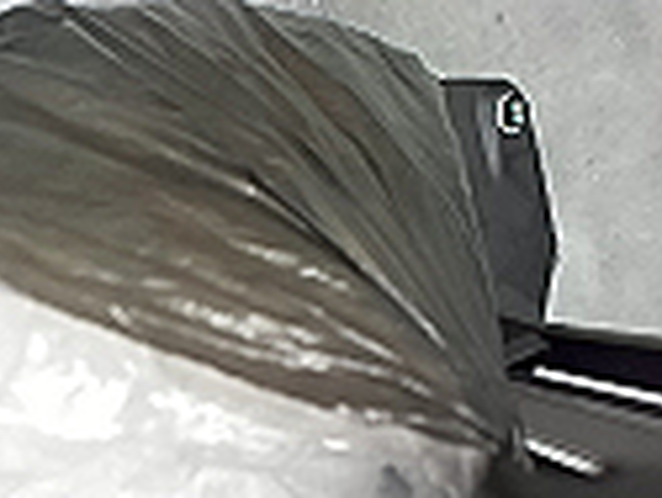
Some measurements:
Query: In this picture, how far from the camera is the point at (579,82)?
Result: I'd estimate 118.3 centimeters.
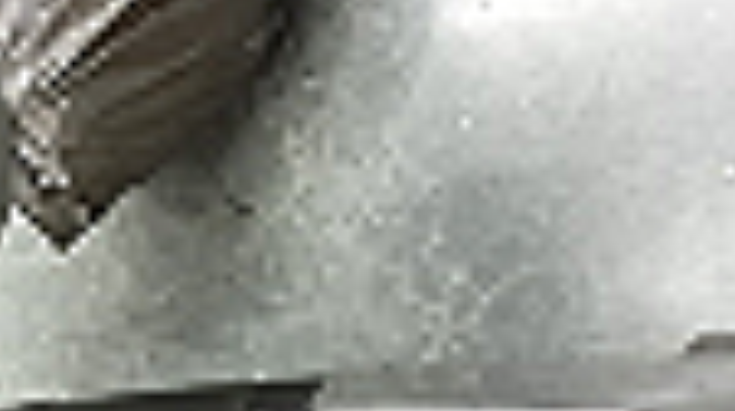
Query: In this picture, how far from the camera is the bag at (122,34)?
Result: I'd estimate 58.2 centimeters.
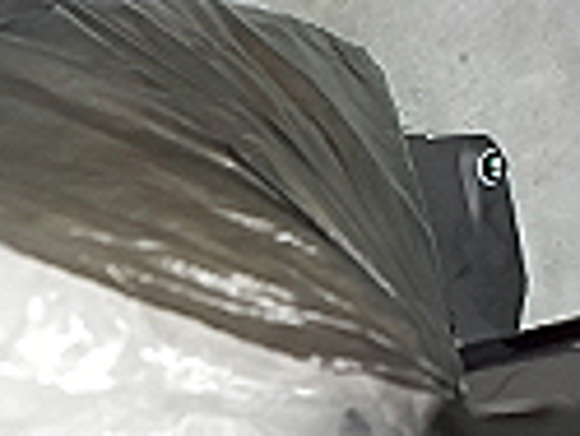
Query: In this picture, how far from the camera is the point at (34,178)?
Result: I'd estimate 10.5 centimeters.
